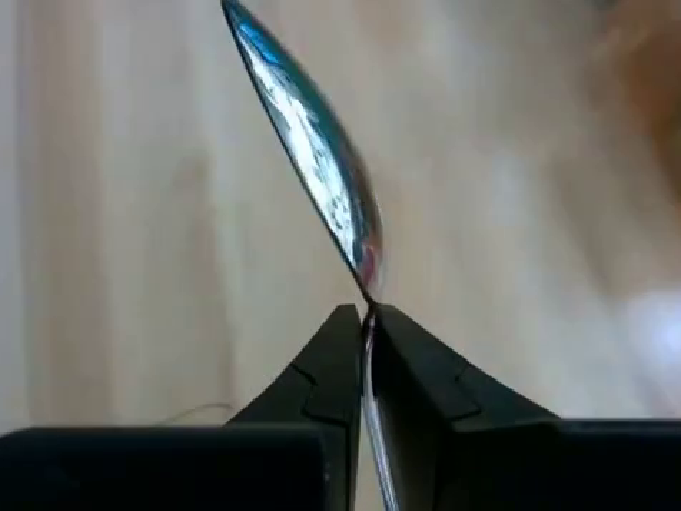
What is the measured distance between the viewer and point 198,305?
0.183 m

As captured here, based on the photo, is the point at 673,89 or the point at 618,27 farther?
the point at 618,27

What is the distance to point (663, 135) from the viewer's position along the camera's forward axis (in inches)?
10.50

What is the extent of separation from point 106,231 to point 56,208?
2.2 cm

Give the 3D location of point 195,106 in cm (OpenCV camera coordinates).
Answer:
(-6.8, -6.9, 21.4)

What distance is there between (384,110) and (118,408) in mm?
181

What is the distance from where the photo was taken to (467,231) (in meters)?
0.226

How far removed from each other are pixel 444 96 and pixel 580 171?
86mm

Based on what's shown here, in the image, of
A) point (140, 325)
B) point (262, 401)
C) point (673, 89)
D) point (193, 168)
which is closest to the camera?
point (262, 401)

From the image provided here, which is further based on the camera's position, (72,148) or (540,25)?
(540,25)

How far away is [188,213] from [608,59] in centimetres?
27.6

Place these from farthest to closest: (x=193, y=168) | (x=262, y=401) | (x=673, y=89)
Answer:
(x=673, y=89) > (x=193, y=168) > (x=262, y=401)

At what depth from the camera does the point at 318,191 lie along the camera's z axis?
0.091m

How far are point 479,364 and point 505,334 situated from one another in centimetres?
2.0

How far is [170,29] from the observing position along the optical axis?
0.743ft

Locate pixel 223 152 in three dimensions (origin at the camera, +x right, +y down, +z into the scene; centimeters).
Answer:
(-5.3, -4.7, 20.9)

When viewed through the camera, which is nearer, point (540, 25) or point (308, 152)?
point (308, 152)

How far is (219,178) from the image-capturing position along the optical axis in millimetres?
204

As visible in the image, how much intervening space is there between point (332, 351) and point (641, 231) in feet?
0.788

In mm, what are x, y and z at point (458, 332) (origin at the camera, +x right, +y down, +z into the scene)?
(52, 34, 206)

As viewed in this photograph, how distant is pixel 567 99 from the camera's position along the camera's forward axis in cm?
27.6

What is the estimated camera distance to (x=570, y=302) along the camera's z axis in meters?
0.225

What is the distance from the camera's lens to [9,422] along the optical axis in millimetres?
153
